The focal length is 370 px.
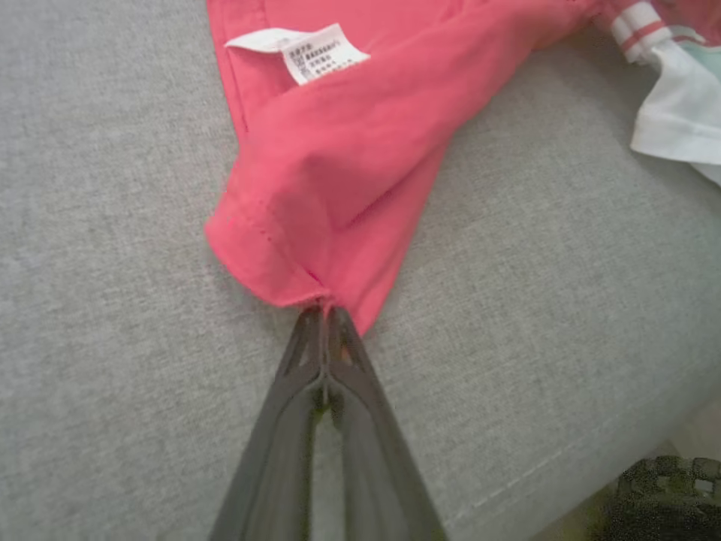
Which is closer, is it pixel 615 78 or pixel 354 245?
pixel 354 245

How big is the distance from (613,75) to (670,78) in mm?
45

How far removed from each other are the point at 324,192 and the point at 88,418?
8.2 centimetres

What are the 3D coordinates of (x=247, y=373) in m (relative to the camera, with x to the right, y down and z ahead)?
(-0.030, 0.027, 0.093)

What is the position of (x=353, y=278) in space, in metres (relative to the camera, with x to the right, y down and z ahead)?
(-0.002, 0.002, 0.107)

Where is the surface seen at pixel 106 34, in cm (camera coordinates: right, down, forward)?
(-9.2, -8.7, 12.5)

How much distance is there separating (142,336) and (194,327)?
0.52 inches

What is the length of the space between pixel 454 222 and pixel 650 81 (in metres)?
0.163

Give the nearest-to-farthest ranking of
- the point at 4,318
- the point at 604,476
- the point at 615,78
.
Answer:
the point at 4,318 → the point at 604,476 → the point at 615,78

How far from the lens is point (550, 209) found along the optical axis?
0.146 metres

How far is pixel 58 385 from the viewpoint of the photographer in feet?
0.256

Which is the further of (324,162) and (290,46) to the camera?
(290,46)

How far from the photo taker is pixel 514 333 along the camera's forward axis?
12.3 centimetres

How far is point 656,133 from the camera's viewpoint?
165 millimetres

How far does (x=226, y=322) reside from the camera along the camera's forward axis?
9.6 cm

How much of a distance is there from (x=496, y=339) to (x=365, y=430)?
0.070m

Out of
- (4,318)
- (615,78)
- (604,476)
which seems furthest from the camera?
(615,78)

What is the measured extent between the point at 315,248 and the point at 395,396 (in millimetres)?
48

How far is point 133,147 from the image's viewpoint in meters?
0.107

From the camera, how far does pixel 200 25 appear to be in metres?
0.138

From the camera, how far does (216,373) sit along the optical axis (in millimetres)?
90

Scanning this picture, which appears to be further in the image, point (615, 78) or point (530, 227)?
point (615, 78)

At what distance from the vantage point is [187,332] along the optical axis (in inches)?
3.60
